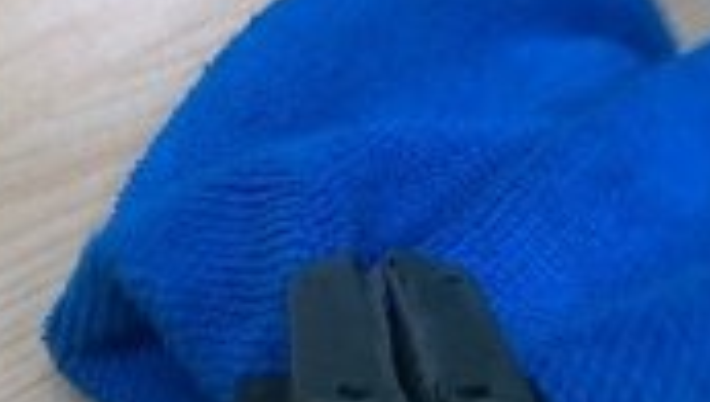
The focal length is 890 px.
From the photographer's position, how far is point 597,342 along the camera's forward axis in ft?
0.35

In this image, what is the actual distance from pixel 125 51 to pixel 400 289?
0.360 feet

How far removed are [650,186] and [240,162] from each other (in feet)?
0.22

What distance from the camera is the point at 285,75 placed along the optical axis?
168 mm

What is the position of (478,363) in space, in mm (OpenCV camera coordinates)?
(11, 15, 85)

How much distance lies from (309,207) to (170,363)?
32 mm

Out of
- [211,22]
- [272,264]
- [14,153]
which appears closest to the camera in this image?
[272,264]

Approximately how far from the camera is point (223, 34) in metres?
0.19

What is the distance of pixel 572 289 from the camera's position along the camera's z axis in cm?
11.9

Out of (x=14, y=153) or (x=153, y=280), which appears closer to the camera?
(x=153, y=280)

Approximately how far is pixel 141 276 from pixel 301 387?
0.135 ft

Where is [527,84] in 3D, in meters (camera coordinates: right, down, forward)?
(0.034, -0.023, 0.183)

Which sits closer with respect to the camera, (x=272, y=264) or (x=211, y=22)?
(x=272, y=264)

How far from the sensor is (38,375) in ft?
0.47

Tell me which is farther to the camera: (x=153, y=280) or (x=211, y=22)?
(x=211, y=22)

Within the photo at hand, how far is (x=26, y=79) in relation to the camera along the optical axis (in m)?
0.18

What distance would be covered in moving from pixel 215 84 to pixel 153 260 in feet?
0.20

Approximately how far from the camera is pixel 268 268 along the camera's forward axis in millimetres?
112

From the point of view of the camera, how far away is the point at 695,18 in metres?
0.21

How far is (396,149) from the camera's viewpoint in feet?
0.44

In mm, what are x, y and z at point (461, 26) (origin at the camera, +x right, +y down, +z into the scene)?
(21, -35, 186)

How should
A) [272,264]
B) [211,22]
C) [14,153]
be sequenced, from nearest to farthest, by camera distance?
[272,264]
[14,153]
[211,22]
